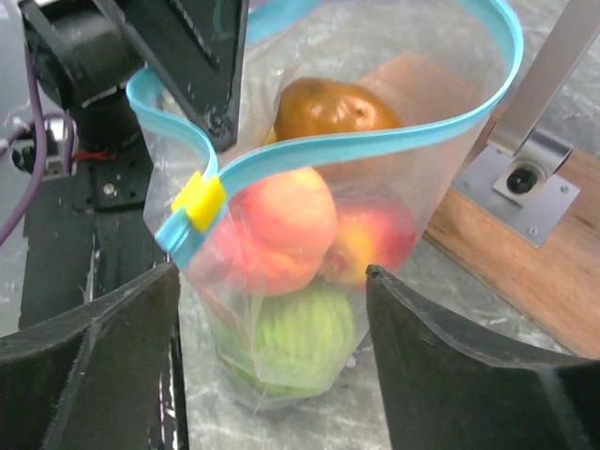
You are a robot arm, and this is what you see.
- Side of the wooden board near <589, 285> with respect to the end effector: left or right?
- Right.
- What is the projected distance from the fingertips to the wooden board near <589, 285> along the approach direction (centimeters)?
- ~10.8 centimeters.
